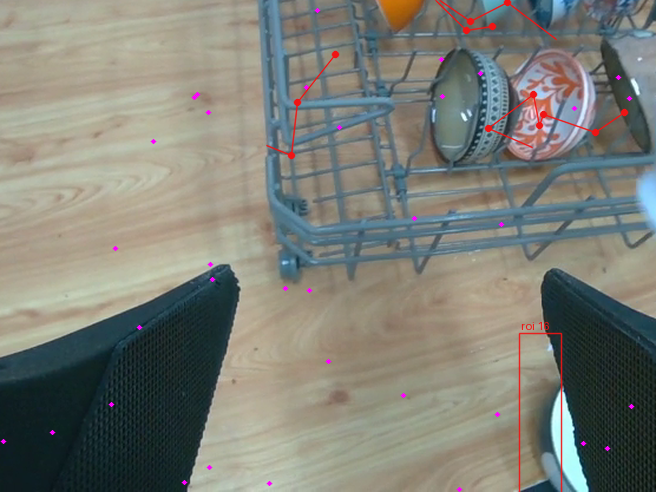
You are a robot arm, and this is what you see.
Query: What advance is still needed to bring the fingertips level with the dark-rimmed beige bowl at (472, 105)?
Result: 12 inches.
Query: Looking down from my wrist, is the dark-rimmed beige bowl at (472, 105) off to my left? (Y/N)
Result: N.
